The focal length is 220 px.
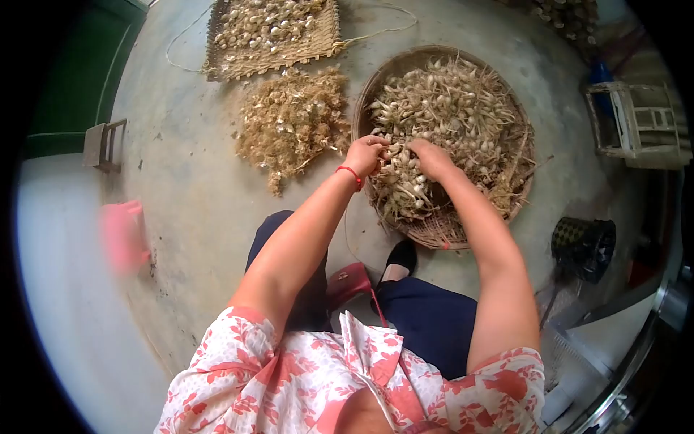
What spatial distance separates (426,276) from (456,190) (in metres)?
0.36

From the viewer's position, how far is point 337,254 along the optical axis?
2.053 feet

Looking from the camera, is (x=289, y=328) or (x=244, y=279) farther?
(x=289, y=328)

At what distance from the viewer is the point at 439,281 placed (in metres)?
0.65

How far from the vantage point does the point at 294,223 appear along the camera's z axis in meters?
0.31

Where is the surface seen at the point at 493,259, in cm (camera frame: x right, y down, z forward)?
(19.5, 6.5, 27.5)

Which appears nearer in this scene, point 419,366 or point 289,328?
point 419,366

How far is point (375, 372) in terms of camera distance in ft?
0.66

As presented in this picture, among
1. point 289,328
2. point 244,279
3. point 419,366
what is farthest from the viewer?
point 289,328

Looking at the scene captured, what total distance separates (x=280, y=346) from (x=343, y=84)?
59.8 cm

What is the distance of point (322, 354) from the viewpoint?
8.50 inches

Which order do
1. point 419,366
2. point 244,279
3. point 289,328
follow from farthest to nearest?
point 289,328 > point 244,279 > point 419,366

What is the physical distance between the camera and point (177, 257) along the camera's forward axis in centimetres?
62.9

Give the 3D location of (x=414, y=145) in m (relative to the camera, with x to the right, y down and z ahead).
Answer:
(0.132, -0.163, 0.493)

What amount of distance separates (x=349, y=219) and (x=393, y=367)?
41.9cm

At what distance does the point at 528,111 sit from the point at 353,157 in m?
0.72

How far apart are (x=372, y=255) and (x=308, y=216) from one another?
0.36 meters

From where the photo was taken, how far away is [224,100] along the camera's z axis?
0.53 metres

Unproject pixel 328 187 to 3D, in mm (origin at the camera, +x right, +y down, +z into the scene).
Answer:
(-46, -42, 344)

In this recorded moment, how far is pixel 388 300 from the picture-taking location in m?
0.51

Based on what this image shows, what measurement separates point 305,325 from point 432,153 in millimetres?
483

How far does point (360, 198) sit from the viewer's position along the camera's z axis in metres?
0.60
